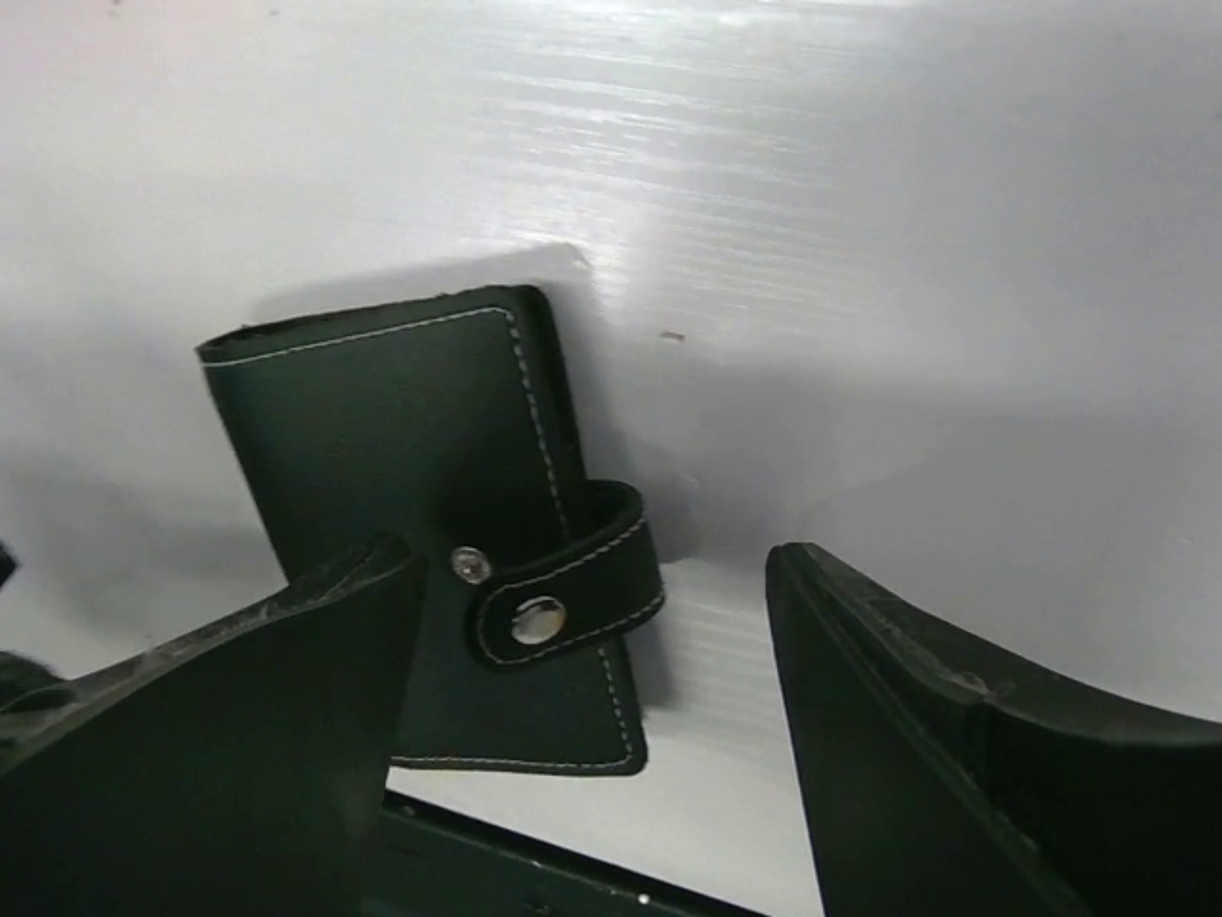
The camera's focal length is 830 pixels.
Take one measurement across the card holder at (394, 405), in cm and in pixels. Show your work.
True size: about 10.6 cm
Edges: (370, 307), (557, 773)
Size in the image = sqrt((557 - 370)^2 + (773 - 307)^2) = 502 px
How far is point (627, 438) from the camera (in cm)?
16.1
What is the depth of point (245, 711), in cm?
7.8
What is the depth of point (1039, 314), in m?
0.129
